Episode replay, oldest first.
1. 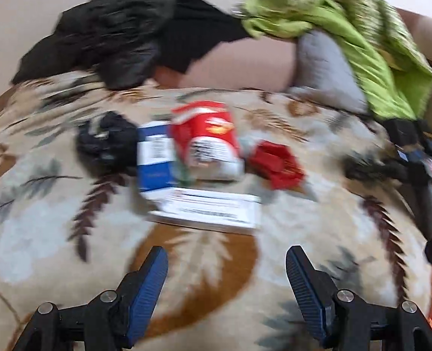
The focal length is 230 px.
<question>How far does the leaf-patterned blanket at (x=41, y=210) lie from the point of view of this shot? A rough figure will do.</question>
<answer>21 centimeters</answer>
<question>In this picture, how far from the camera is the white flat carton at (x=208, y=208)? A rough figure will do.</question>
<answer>24 centimeters</answer>
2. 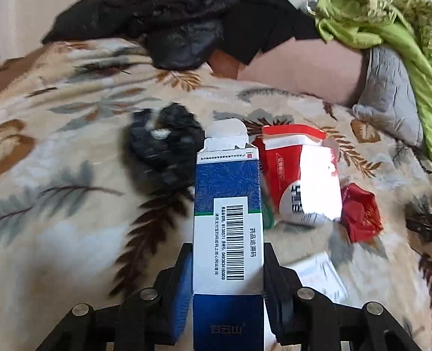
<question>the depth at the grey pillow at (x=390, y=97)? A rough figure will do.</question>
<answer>48 centimeters</answer>
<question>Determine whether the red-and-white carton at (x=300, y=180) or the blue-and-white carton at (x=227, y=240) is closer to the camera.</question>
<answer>the blue-and-white carton</answer>
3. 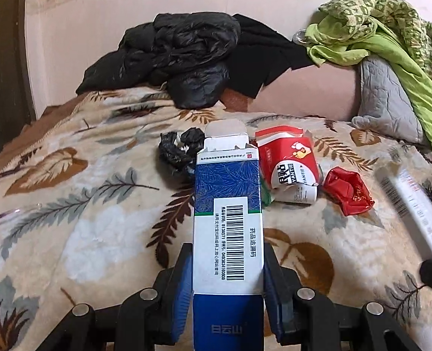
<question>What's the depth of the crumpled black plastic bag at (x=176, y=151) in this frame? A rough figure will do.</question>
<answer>32 centimeters</answer>
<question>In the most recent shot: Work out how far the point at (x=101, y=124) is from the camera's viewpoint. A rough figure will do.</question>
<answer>49 centimeters</answer>
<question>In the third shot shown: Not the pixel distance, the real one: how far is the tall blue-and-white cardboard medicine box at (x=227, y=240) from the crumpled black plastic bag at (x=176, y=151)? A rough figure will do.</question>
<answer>23 centimeters</answer>
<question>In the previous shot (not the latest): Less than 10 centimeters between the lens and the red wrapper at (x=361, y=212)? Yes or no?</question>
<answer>no</answer>
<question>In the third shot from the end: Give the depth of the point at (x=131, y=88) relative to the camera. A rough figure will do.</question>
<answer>54 centimeters</answer>
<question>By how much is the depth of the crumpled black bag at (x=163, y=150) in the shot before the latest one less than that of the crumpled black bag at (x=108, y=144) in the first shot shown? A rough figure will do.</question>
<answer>6 centimeters</answer>
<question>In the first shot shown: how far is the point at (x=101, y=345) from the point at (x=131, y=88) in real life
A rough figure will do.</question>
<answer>59 centimeters</answer>
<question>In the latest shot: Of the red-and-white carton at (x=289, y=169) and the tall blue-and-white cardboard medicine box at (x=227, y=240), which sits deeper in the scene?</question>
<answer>the red-and-white carton</answer>
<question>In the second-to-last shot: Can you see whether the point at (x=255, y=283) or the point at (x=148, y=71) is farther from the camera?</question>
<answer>the point at (x=148, y=71)</answer>
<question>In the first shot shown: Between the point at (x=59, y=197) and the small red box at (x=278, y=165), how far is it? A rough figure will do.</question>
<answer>29 centimeters</answer>
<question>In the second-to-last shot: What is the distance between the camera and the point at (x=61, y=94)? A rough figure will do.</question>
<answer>31 centimeters</answer>
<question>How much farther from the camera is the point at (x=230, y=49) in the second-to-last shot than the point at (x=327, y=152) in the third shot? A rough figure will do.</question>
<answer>8 centimeters</answer>
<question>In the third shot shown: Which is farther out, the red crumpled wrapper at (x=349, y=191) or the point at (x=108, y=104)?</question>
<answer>the point at (x=108, y=104)</answer>
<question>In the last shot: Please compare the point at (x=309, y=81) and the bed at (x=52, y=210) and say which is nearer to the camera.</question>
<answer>the bed at (x=52, y=210)</answer>
